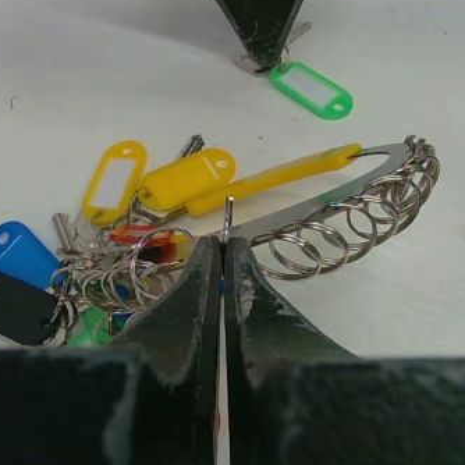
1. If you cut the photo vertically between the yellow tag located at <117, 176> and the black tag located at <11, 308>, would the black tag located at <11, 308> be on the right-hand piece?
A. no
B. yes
A
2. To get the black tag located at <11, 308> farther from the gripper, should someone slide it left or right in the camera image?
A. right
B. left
B
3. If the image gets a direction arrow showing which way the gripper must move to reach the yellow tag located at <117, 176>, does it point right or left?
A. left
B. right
A
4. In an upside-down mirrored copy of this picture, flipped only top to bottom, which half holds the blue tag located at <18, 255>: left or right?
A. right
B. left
B
